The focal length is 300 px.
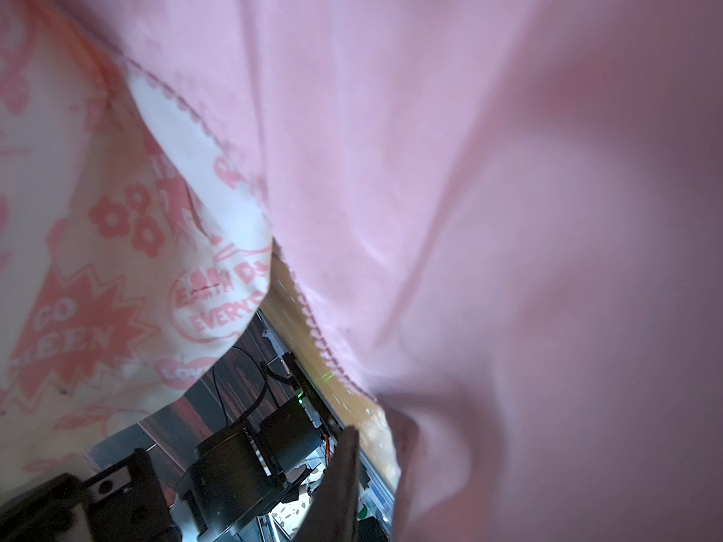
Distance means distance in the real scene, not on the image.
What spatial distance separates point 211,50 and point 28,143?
4.3cm

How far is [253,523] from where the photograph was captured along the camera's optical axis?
344 mm

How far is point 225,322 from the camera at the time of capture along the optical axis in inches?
5.47

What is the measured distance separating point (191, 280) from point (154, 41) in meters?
0.086

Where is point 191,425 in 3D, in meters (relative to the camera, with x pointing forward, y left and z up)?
(0.630, 0.337, -0.290)

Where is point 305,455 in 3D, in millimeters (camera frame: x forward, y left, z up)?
(352, 63, -197)

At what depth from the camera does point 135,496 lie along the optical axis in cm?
17.0

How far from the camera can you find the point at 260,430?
355 millimetres

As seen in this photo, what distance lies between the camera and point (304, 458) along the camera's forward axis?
355 millimetres

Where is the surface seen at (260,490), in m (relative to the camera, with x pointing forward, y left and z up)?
(0.323, 0.104, -0.213)

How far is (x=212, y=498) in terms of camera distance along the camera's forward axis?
0.312m

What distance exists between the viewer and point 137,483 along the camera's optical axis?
0.569 ft

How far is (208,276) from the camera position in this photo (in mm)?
129

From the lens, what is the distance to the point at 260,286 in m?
0.130

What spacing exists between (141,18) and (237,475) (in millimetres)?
368
